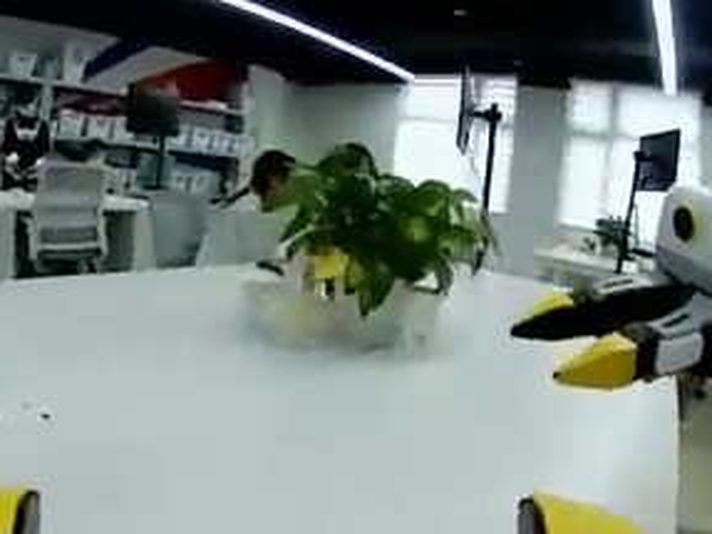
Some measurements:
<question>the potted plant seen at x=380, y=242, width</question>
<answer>32.6 cm</answer>
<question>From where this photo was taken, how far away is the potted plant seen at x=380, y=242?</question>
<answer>82.5 cm</answer>
